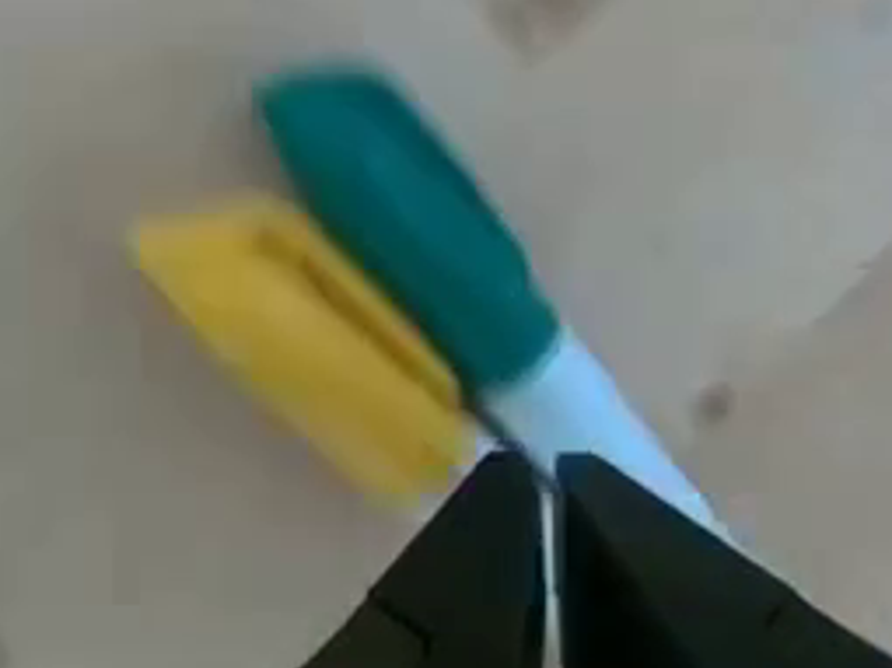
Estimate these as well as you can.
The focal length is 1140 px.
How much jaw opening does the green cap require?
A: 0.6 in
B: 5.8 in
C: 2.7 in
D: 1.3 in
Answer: A
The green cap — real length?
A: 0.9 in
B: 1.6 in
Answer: B
